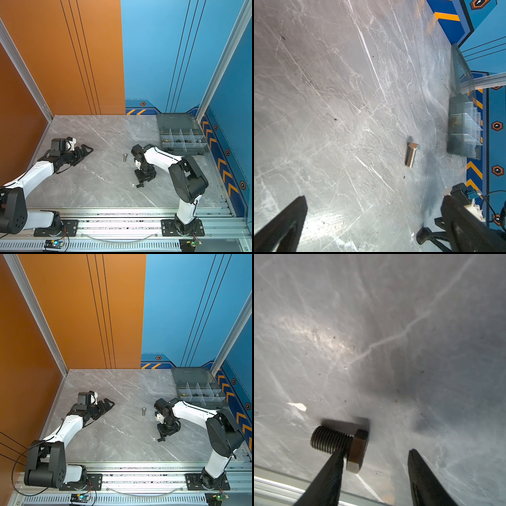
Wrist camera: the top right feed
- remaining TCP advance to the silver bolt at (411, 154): 185 millimetres.
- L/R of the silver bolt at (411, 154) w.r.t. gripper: Right.
